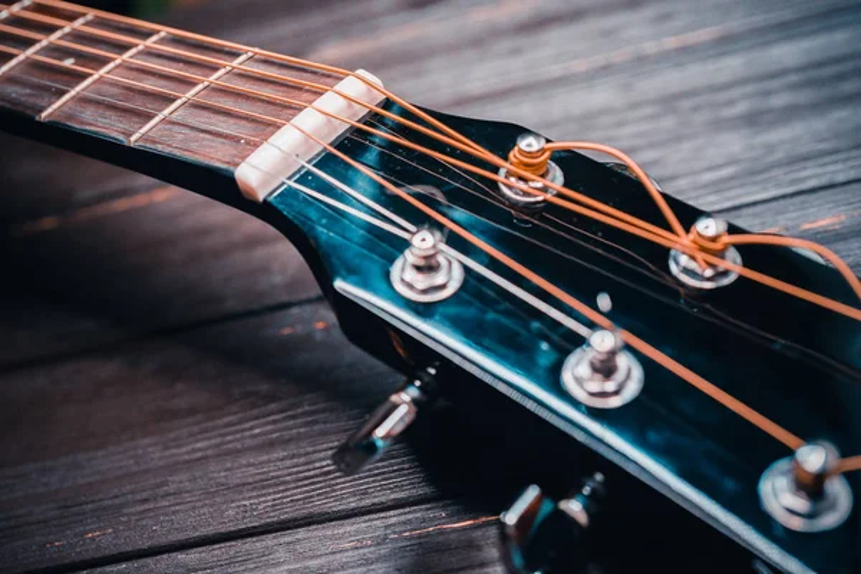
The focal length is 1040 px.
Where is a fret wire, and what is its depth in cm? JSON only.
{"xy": [99, 75], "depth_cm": 28.6}
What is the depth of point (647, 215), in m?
0.223
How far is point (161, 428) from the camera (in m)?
0.274
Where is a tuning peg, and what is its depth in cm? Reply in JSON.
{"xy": [385, 424], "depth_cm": 21.1}
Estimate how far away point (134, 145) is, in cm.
25.9
